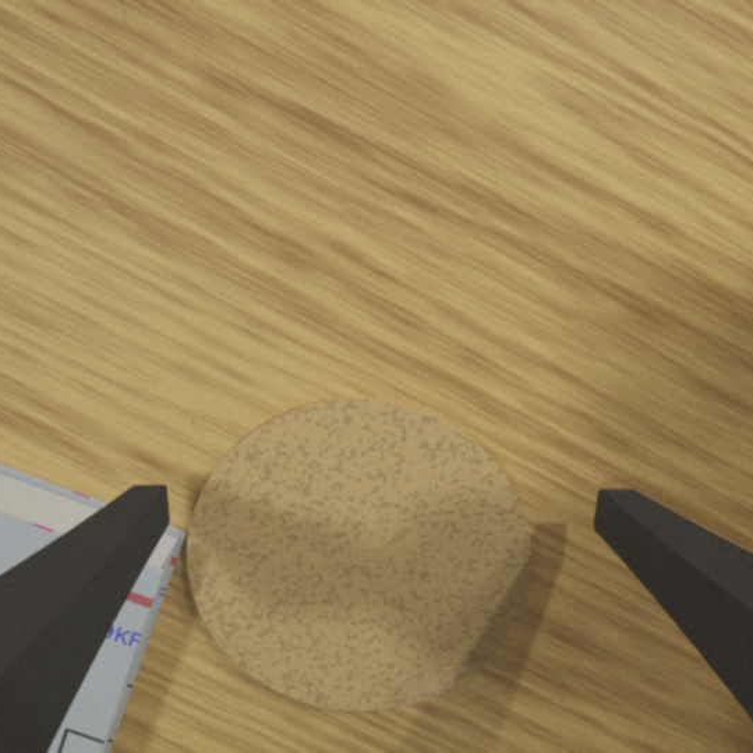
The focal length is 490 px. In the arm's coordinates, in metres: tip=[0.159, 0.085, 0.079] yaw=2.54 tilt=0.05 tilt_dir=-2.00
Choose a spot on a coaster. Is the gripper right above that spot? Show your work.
Coaster: at (359, 554)
Where the gripper would land: (375, 489)
Offset right in the picture: about -0.004 m
Offset up in the picture: about -0.017 m
Picture right, in the arm's axes = (cos(yaw), sin(yaw)) = (cos(2.54), sin(2.54)) = (-0.824, 0.566)
Picture up, in the arm's axes = (-sin(yaw), cos(yaw)) = (-0.566, -0.824)
Move = offset right * picture right + offset up * picture up = -0.004 * (-0.824, 0.566) + (-0.017) * (-0.566, -0.824) = (0.013, 0.012) m
New position = tip + move = (0.159, 0.085) + (0.013, 0.012) = (0.172, 0.097) m
Distance to move = sqrt(0.013^2 + 0.012^2) = 0.018 m
Lined up (within 0.02 m)? 0.018 < 0.02, so yes
